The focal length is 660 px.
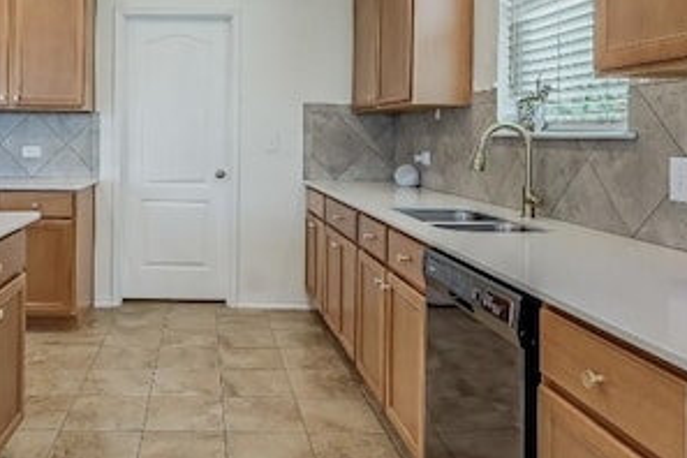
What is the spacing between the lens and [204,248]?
15.0ft

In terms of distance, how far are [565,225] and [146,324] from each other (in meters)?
2.60

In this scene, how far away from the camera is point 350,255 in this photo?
329 centimetres

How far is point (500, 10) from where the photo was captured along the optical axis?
9.89 feet

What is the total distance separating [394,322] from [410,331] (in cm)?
19

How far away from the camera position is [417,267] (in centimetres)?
231

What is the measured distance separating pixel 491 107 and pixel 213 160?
2.07m

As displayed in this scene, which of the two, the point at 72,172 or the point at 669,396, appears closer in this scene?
the point at 669,396

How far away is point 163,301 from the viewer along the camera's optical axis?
4574 millimetres

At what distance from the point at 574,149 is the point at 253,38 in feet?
8.33

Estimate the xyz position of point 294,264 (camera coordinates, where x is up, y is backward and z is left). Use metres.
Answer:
(-0.23, -4.64, 0.36)

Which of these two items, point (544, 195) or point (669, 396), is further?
point (544, 195)

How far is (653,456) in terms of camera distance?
1.26 m

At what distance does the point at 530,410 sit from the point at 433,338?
0.55 metres

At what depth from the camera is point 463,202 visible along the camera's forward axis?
331cm

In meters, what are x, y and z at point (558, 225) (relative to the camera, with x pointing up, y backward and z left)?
(0.03, -2.57, -0.74)

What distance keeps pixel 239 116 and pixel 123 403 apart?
84.9 inches

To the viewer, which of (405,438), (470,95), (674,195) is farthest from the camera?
(470,95)

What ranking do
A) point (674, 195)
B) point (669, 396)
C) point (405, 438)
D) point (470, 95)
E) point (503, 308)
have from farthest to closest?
point (470, 95) > point (405, 438) > point (674, 195) > point (503, 308) > point (669, 396)

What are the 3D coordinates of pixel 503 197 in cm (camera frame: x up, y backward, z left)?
(16, -308, -67)

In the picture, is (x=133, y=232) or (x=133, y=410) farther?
(x=133, y=232)

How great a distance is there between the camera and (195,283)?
4601 millimetres

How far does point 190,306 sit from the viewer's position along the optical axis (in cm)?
454
